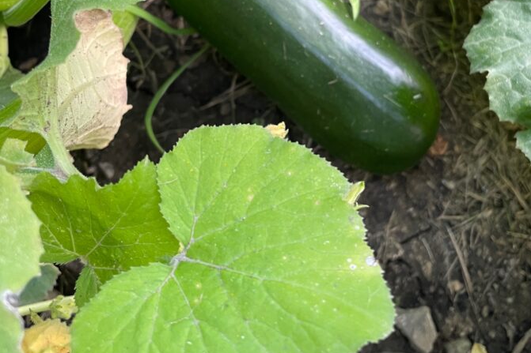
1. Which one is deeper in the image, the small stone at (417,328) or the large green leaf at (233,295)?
The small stone
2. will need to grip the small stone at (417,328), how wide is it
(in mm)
23 mm
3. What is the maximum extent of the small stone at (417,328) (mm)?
38 mm
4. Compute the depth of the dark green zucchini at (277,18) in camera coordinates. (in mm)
796 mm
